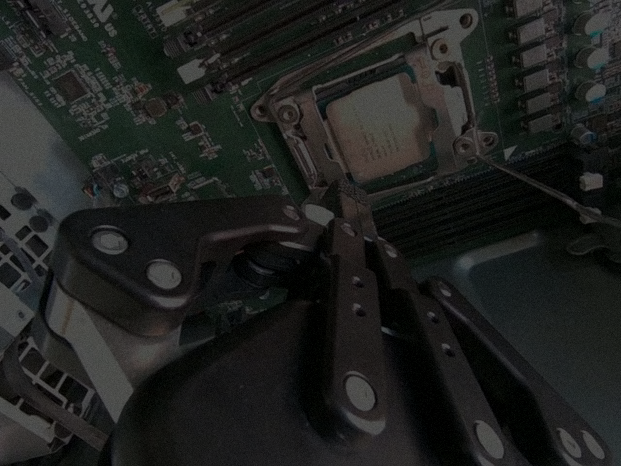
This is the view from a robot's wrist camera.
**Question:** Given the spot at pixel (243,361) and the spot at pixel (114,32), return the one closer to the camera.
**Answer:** spot at pixel (243,361)

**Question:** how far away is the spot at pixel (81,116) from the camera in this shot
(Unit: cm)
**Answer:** 18.0

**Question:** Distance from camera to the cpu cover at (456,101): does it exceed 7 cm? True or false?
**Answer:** true

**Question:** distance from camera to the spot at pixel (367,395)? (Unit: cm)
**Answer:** 6.4

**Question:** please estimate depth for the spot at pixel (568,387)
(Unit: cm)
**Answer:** 15.2

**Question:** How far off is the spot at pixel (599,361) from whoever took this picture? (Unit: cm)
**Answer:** 15.5

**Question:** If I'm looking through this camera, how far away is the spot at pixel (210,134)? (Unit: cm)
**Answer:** 18.5

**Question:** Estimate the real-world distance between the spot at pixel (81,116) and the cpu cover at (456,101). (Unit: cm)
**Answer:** 17.1

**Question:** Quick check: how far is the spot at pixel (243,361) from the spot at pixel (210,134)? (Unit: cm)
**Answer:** 14.1

